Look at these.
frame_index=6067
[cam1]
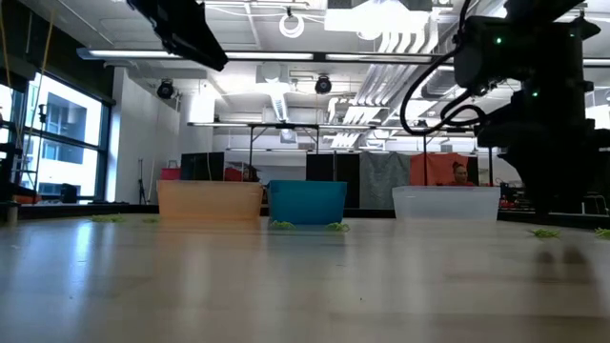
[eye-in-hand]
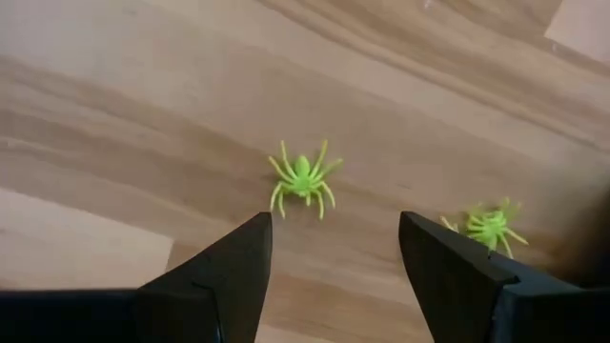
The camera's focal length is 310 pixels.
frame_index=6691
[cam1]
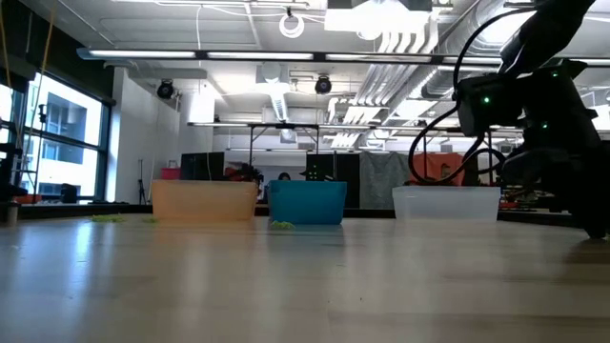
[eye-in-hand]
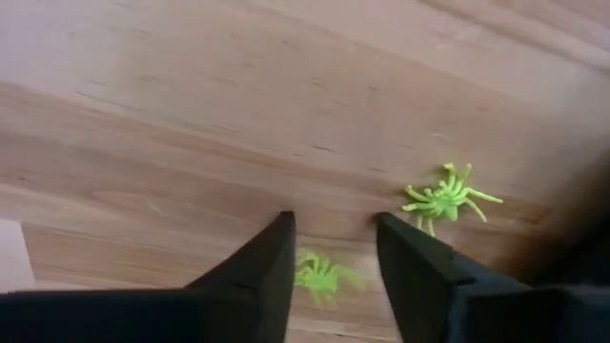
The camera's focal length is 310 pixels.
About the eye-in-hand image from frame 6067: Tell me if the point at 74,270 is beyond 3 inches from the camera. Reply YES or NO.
YES
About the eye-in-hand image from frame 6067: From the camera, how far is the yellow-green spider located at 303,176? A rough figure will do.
Around 5 inches
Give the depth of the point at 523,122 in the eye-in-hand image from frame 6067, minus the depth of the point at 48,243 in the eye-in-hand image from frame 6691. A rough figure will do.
1 inch
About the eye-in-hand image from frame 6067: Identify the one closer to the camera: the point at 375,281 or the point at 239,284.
The point at 239,284
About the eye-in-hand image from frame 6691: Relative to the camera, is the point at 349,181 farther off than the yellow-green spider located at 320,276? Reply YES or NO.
NO
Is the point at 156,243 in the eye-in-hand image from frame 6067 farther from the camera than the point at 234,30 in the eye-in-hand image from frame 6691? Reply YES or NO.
YES
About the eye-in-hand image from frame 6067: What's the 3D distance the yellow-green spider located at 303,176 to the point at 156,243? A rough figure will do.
Around 3 inches
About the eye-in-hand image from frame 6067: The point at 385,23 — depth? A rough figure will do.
Around 5 inches
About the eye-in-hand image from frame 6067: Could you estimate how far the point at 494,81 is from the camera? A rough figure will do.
Around 5 inches
